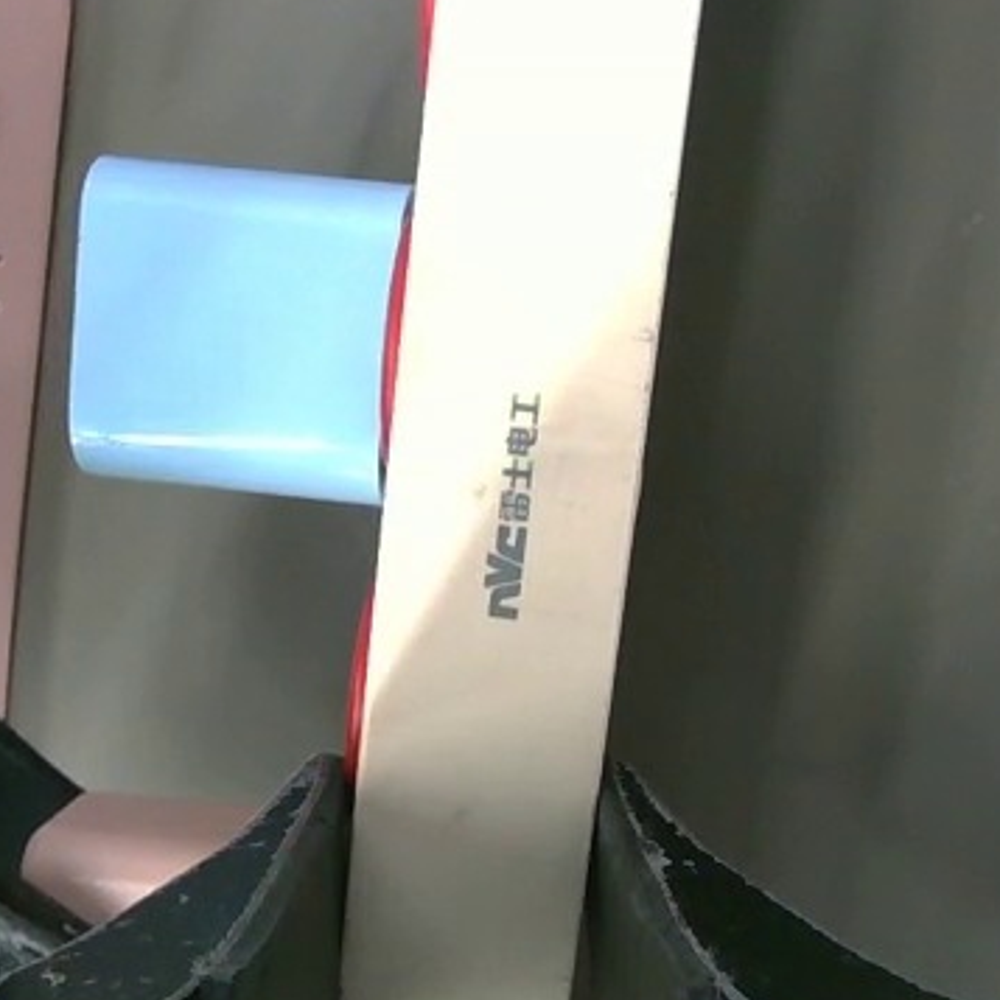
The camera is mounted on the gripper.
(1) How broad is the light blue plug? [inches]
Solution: 1.6 inches.
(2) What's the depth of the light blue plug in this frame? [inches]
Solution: 5.4 inches.
